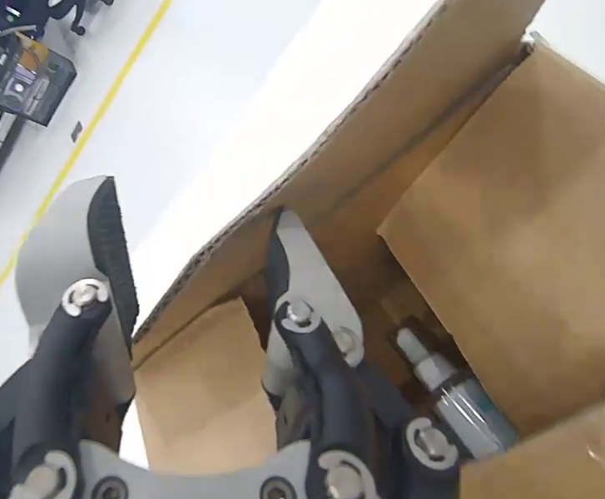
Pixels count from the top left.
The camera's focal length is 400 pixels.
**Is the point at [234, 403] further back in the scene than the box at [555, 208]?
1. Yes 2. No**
1. Yes

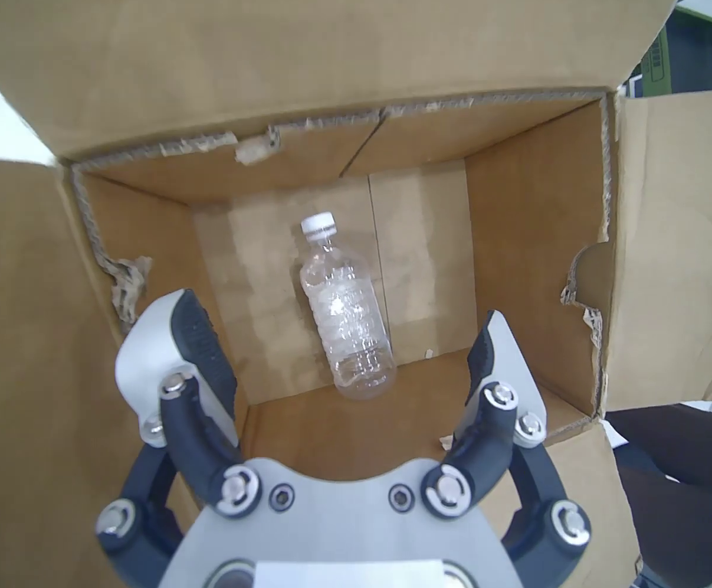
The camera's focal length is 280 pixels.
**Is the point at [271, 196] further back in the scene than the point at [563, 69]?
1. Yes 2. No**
1. Yes

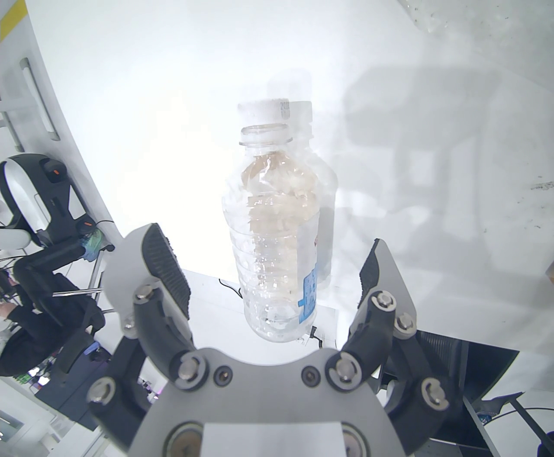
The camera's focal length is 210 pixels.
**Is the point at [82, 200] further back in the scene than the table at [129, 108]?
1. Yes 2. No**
1. Yes

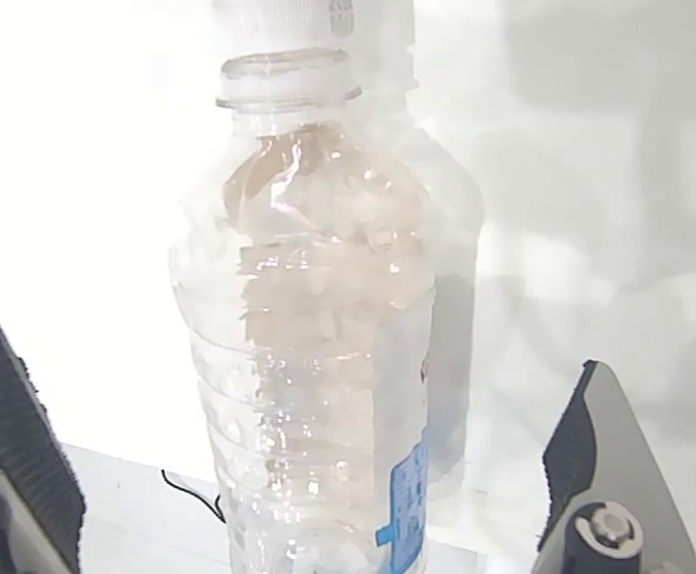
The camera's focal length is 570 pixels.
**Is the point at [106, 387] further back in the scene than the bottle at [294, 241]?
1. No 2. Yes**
2. Yes

